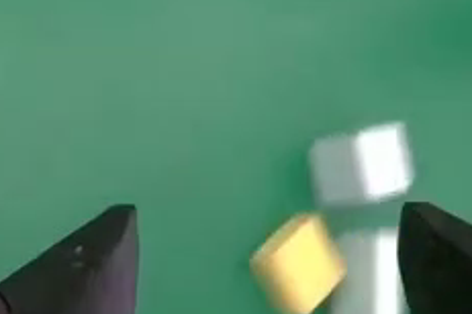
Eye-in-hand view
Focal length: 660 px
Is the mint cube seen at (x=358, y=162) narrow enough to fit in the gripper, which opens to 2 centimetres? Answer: Nope.
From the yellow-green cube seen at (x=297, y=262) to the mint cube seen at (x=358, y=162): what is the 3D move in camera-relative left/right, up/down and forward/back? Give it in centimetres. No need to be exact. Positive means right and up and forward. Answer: [3, 4, 1]
